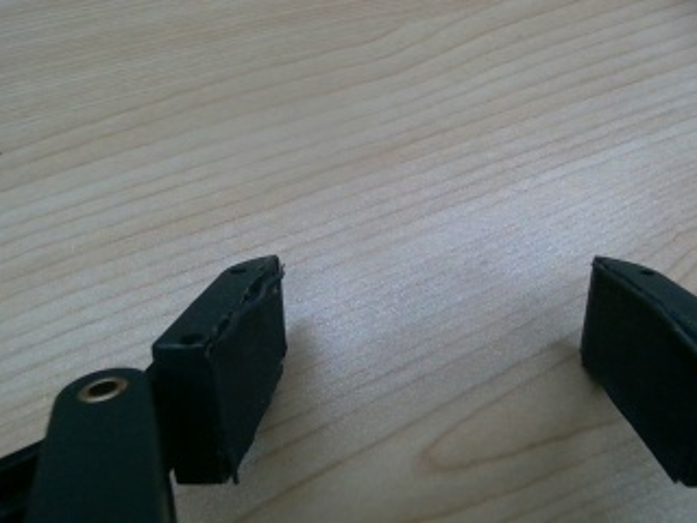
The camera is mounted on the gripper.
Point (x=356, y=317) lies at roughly 11.1 cm from the camera.
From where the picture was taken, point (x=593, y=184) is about 12.5 cm away.
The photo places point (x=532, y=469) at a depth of 9.2 cm.
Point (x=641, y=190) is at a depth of 12.3 cm.
